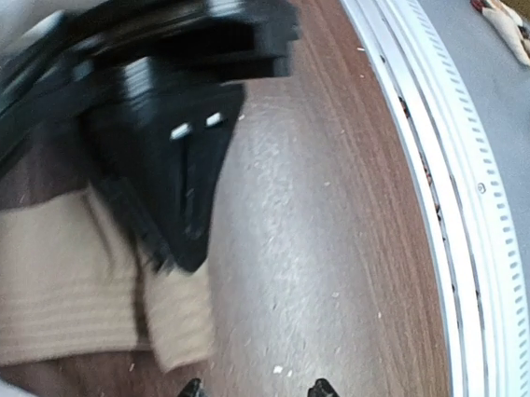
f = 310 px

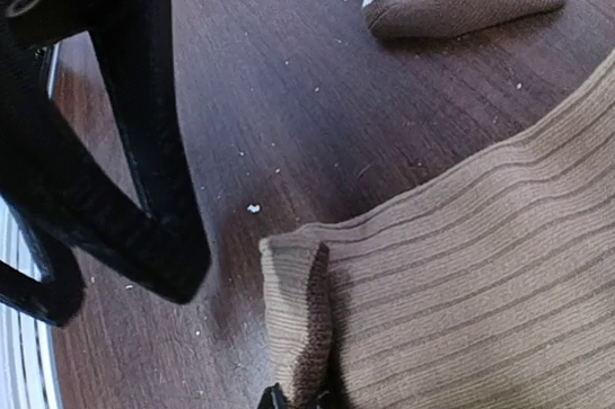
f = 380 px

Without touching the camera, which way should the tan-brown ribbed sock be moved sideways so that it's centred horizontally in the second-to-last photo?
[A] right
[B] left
A
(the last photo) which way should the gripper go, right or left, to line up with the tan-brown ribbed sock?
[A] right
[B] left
A
